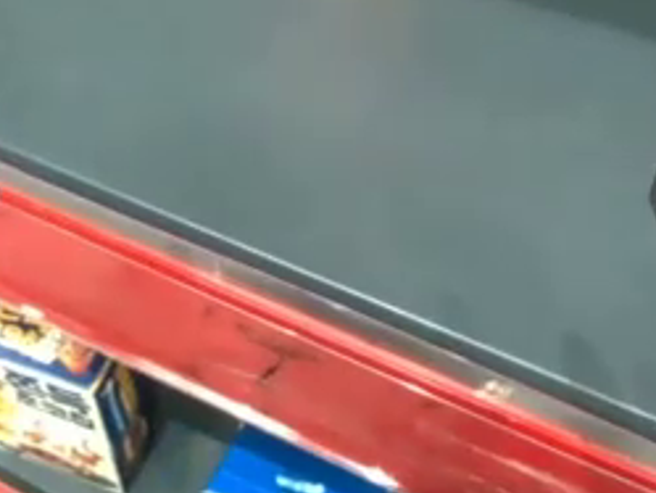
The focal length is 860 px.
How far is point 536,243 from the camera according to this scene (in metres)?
0.241

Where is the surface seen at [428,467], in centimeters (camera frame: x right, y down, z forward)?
(2.6, 5.8, 23.3)

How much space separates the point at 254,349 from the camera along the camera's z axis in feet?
0.774

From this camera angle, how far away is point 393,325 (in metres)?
0.225

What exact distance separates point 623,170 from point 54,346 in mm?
335

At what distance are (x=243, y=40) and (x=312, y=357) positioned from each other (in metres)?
0.114

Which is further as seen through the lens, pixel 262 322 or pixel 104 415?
pixel 104 415

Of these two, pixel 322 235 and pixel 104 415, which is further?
pixel 104 415

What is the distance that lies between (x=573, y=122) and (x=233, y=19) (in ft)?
0.381

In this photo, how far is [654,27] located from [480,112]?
76 mm

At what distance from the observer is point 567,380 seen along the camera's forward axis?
21.8 centimetres

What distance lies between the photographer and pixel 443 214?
244 mm

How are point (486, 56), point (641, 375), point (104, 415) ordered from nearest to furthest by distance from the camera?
point (641, 375) < point (486, 56) < point (104, 415)

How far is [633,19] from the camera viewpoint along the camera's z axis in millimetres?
296

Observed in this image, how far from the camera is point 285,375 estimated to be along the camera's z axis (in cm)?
23.7

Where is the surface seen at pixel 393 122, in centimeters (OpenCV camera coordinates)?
(2.0, -3.8, 26.4)

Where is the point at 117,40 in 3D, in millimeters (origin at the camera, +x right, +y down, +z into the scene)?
(-70, -69, 280)

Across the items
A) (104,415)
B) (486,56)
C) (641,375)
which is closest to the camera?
(641,375)

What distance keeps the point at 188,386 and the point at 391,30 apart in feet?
0.440

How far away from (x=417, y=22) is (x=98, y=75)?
108 millimetres

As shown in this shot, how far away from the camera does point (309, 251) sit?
23.5 centimetres

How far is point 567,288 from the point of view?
233 mm
